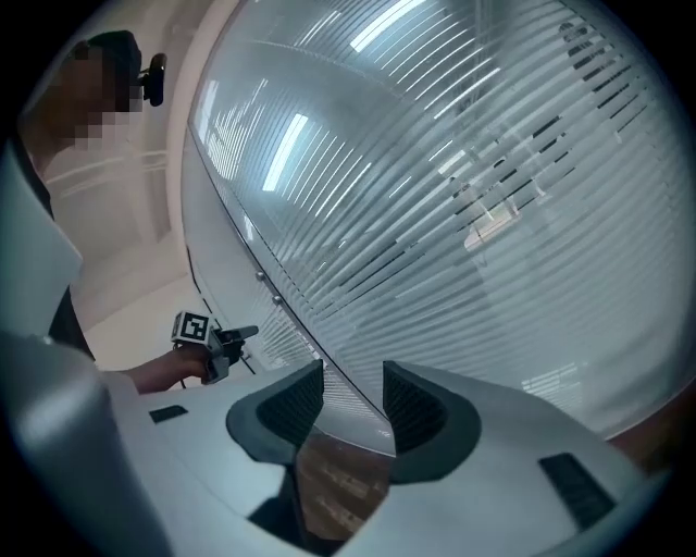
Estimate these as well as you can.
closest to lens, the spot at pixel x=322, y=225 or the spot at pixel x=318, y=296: spot at pixel x=322, y=225
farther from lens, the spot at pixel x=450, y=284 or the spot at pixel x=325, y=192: spot at pixel x=325, y=192
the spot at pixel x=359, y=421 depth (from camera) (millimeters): 563
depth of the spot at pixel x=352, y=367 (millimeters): 411
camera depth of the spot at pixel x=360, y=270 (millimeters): 289
